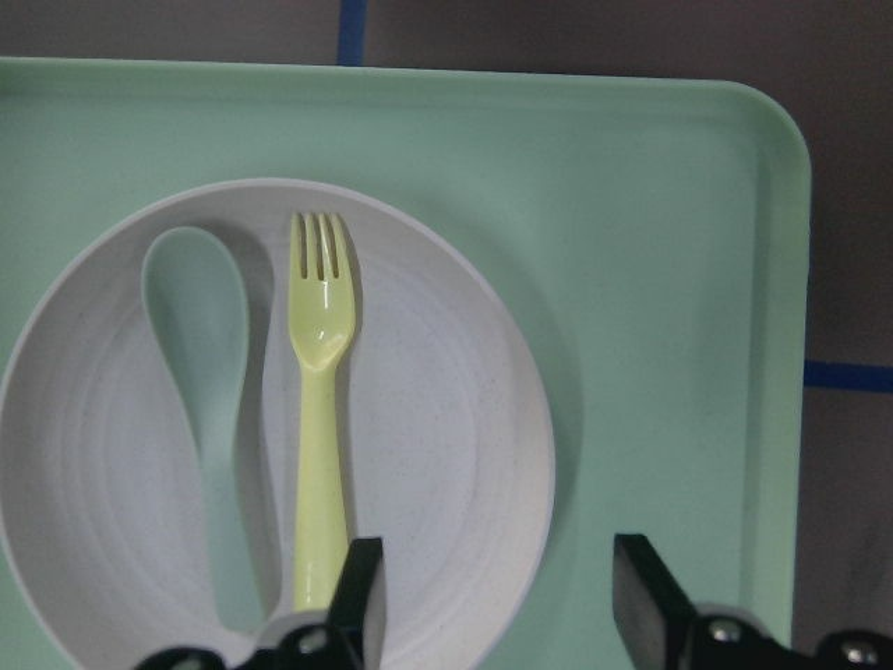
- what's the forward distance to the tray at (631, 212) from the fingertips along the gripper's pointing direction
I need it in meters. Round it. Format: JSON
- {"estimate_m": 0.10}
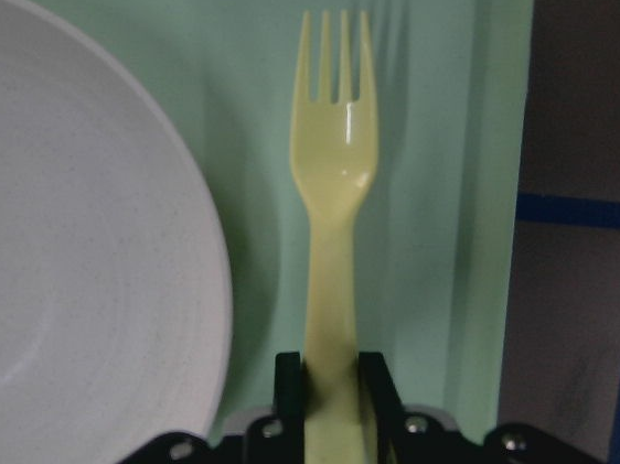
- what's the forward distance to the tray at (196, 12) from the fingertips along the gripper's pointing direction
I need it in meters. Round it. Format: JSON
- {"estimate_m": 0.02}
